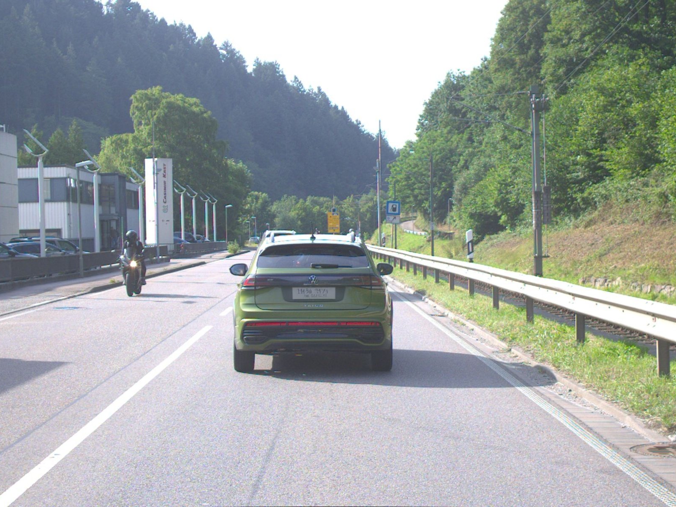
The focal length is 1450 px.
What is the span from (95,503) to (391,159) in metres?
61.4

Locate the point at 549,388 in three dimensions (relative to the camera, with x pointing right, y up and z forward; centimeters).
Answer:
(210, -133, 1439)

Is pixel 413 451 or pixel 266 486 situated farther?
pixel 413 451

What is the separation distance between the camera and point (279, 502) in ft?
27.1

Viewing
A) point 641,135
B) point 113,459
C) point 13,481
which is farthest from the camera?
point 641,135

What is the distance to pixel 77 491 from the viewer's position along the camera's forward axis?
8.70m

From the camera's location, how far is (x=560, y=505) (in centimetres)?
826

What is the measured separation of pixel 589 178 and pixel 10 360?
63016 mm

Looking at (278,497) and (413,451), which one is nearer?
(278,497)

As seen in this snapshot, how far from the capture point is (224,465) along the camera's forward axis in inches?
378

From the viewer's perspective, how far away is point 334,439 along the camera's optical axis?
423 inches

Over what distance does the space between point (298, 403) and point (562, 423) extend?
2.68 meters

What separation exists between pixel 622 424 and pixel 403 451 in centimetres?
240

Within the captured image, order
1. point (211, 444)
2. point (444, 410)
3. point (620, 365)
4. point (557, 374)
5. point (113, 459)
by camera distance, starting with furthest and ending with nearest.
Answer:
point (557, 374), point (620, 365), point (444, 410), point (211, 444), point (113, 459)

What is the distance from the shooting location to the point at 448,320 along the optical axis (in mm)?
25187

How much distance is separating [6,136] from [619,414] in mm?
61576

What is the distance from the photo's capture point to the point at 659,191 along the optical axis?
63849 millimetres

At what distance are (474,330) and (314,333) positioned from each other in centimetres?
882

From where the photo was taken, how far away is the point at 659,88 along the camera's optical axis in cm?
6848

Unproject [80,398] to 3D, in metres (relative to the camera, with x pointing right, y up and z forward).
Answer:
(-2.38, -1.33, 13.35)

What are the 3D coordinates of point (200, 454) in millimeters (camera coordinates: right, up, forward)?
(-959, -1389, 10056)

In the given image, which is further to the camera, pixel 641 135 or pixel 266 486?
pixel 641 135

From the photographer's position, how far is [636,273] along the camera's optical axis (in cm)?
4650
